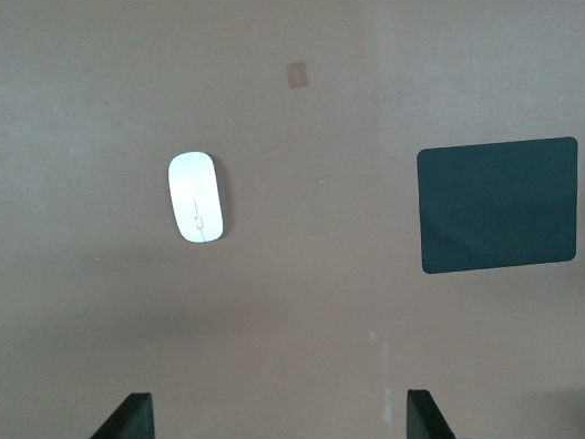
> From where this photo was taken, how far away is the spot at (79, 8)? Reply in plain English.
The z-distance from the camera to the spot at (79, 8) is 51.9 centimetres.
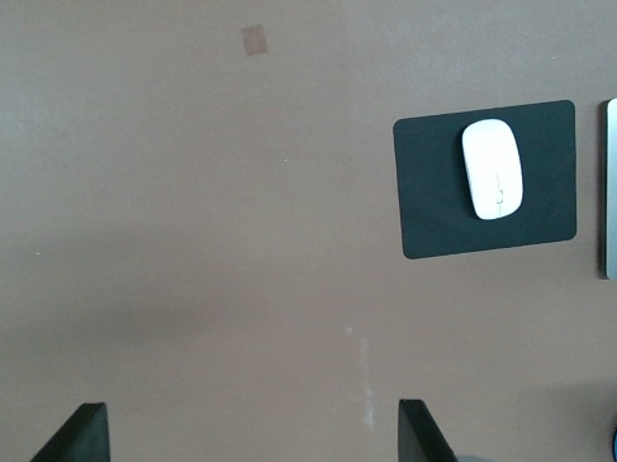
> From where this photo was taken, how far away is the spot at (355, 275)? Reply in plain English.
The z-distance from the camera to the spot at (355, 275) is 58.3 centimetres.
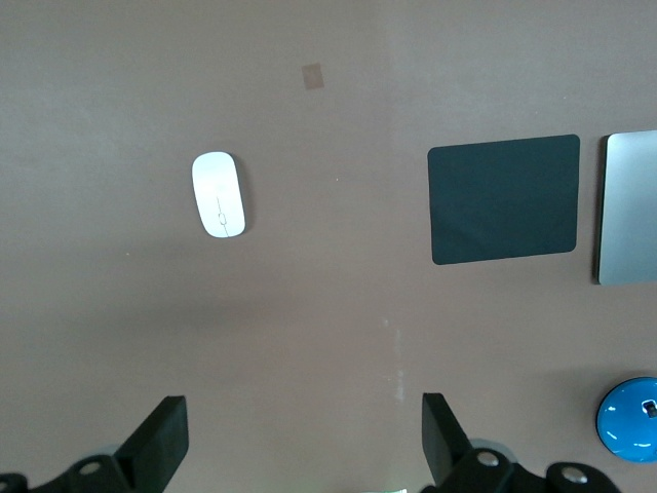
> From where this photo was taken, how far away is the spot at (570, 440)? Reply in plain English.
The z-distance from the camera to the spot at (570, 440) is 64.0 centimetres.
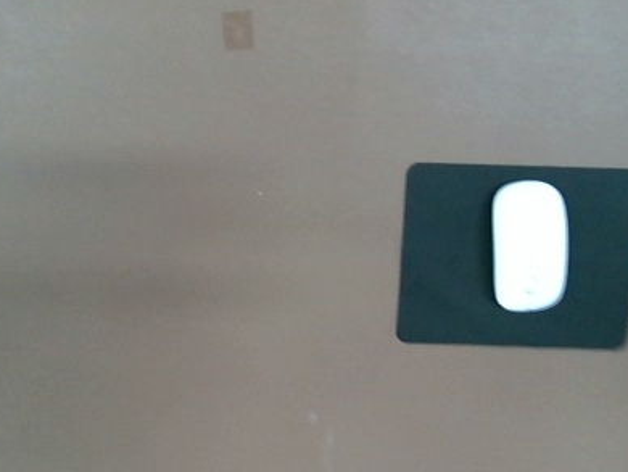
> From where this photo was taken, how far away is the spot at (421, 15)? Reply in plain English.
The z-distance from the camera to the spot at (421, 15) is 50.0 centimetres.
